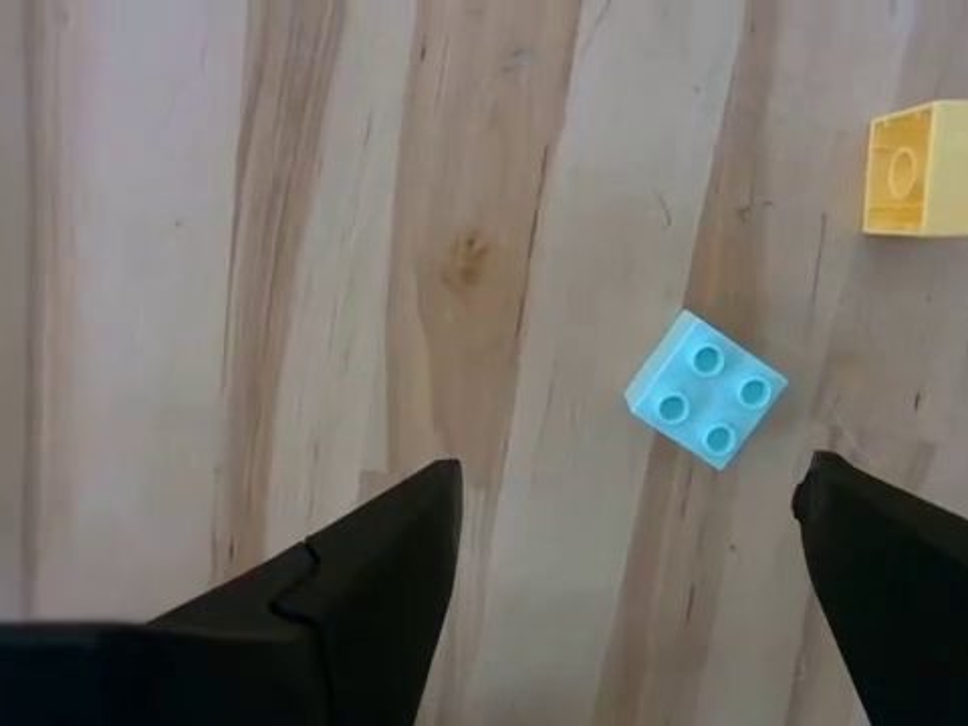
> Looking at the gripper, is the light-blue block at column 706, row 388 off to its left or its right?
Right.
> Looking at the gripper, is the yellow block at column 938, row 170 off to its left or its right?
Right.
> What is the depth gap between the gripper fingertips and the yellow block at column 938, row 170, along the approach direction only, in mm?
68 millimeters.
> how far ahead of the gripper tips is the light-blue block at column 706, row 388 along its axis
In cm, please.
7 centimeters.
